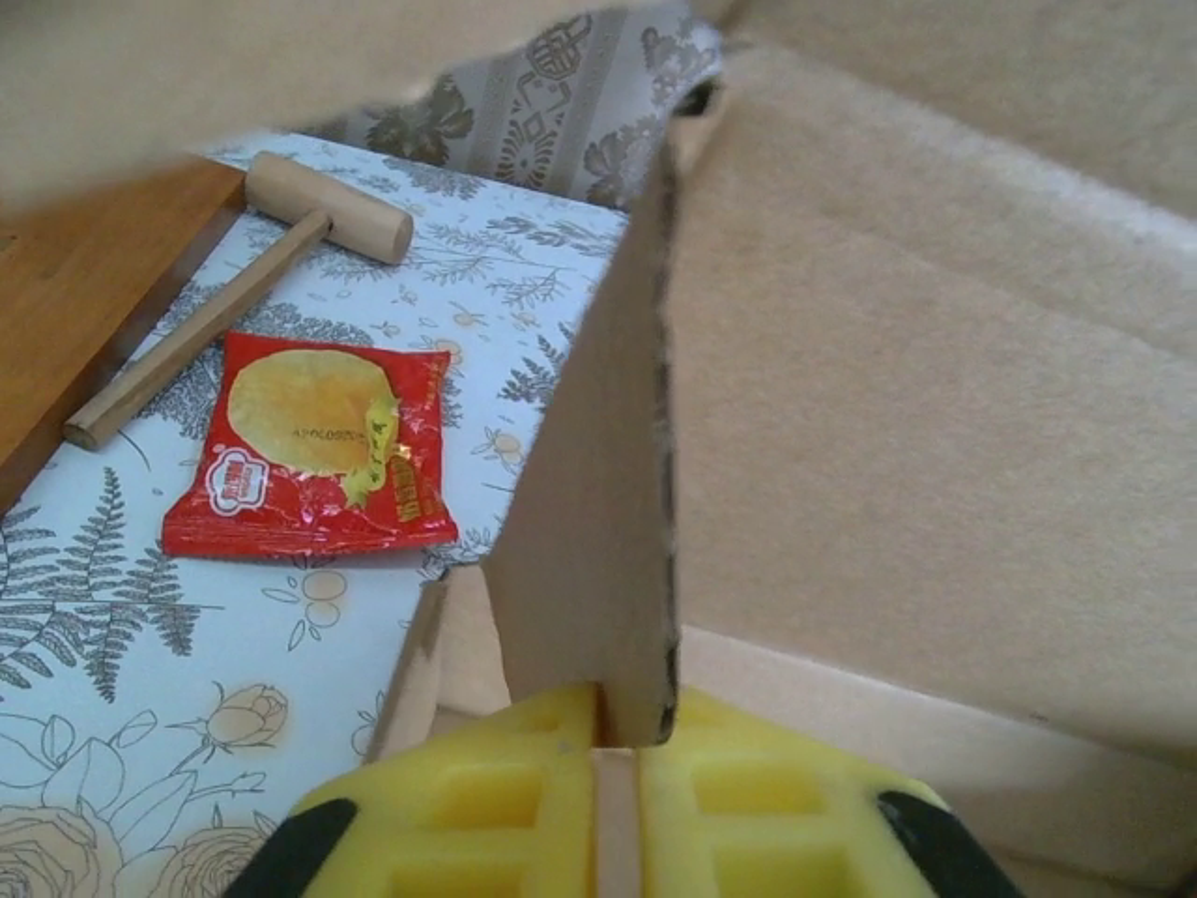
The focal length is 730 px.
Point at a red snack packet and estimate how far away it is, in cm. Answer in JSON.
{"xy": [322, 448], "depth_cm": 24.0}
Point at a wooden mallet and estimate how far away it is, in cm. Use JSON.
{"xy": [326, 210], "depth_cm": 33.1}
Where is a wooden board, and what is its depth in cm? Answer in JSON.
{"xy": [94, 266], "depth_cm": 26.0}
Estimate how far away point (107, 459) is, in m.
0.228
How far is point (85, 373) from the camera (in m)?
0.230
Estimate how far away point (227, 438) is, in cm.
22.9
